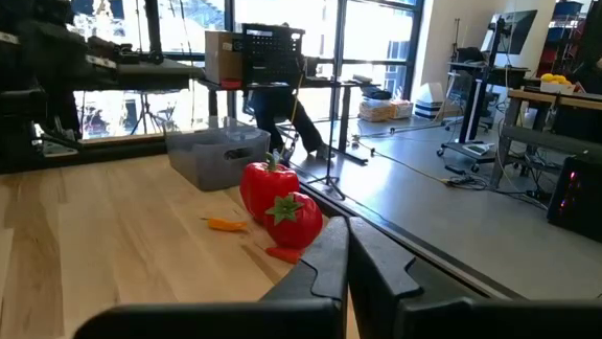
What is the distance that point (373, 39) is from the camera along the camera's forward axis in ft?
15.727

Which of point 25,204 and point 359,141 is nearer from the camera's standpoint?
point 25,204

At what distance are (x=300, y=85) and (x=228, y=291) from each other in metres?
2.398

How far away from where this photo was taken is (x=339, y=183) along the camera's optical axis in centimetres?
290.7

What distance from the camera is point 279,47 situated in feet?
7.998

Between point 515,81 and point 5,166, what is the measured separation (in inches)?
132.67

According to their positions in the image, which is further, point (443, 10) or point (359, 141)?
point (443, 10)

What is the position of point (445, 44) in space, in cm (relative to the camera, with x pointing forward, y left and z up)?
(511.0, -224.0, 193.0)

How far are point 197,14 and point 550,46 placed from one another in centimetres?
362.1

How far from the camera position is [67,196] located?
53.1 cm

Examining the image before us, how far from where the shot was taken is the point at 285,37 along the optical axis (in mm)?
2434

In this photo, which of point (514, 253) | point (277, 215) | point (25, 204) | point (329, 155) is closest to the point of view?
point (277, 215)

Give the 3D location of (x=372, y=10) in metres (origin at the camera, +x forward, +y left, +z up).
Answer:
(4.657, -0.998, 2.197)

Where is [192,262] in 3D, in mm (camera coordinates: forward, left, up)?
(386, 121, -104)

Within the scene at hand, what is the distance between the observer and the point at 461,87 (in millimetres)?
4727

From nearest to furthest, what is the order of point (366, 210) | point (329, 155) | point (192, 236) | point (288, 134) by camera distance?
1. point (192, 236)
2. point (366, 210)
3. point (329, 155)
4. point (288, 134)

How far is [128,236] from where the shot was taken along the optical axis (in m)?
0.430

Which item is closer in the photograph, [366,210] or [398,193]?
[366,210]

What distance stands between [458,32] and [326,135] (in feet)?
10.278

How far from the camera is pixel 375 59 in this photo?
4.913 m

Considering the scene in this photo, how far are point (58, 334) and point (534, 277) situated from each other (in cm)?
208.2

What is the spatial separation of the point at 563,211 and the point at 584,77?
3.374 feet

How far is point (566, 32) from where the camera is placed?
3232mm
